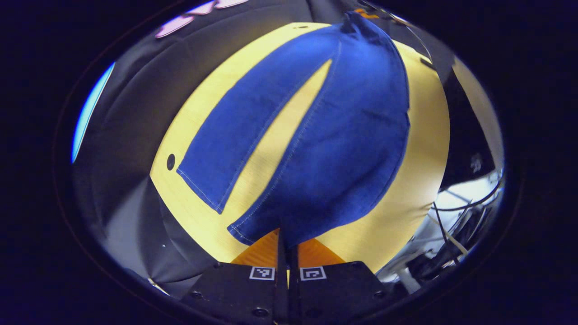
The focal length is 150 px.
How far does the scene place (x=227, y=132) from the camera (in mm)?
302

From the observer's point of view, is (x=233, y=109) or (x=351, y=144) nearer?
(x=351, y=144)

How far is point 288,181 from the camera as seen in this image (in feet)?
0.780

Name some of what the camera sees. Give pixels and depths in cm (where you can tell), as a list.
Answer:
- raised jeans (316, 135): 24.0 cm
- yellow table (424, 149)

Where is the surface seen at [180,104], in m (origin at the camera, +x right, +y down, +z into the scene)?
(-0.424, -0.268, 0.404)

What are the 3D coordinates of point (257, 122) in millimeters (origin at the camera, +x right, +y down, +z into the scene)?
(-63, -100, 284)

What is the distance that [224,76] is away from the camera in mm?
373

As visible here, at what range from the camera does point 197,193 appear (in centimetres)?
29.6

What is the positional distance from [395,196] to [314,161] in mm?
152

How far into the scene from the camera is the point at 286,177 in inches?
9.48

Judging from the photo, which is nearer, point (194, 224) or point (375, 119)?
point (375, 119)

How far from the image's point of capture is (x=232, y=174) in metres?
0.277

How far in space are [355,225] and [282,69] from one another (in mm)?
424

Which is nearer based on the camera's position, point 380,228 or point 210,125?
point 380,228

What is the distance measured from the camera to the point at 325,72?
0.866 feet

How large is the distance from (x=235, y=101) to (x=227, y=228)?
0.337m

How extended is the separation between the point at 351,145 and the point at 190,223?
0.436 m

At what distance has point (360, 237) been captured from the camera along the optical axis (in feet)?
0.607
